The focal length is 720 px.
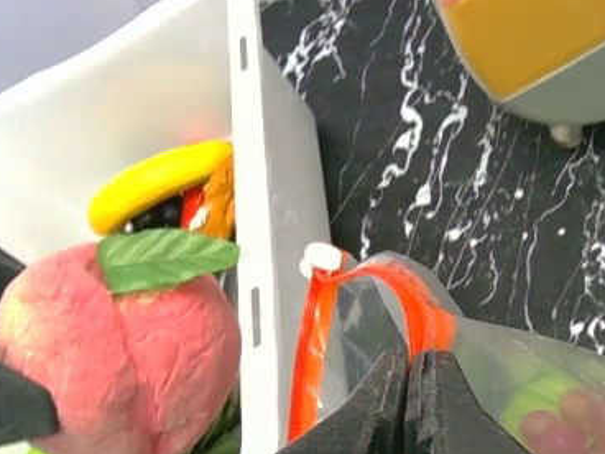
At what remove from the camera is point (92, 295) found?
0.689ft

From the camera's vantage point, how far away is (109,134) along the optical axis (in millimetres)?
693

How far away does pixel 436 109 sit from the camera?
594mm

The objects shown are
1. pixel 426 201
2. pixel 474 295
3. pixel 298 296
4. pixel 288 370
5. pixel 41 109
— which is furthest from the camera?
pixel 41 109

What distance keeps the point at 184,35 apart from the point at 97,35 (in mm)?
324

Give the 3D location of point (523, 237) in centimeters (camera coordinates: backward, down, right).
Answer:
(-48.8, 0.7, 15.6)

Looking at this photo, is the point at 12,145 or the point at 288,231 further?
the point at 12,145

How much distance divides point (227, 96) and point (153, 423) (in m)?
0.47

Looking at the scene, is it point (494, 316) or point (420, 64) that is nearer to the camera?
point (494, 316)

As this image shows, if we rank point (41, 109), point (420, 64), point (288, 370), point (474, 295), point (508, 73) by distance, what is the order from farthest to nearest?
1. point (41, 109)
2. point (420, 64)
3. point (474, 295)
4. point (508, 73)
5. point (288, 370)

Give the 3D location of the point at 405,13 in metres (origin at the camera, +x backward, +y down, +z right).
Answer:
(-0.672, -0.197, 0.097)

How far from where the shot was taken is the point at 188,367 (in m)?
0.21

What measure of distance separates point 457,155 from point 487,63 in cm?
15.1

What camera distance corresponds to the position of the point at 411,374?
131 millimetres

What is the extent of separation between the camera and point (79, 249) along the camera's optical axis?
225 millimetres

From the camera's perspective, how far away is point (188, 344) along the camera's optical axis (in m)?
0.21

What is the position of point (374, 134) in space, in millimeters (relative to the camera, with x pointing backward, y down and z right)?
(-620, -79, 63)

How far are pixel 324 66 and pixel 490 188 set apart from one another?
244 millimetres

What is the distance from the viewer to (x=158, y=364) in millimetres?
211

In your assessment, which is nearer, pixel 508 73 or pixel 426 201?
pixel 508 73

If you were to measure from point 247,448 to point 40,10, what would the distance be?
63.4 cm

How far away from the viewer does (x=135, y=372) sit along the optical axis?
0.681 ft

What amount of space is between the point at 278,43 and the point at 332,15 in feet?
0.21
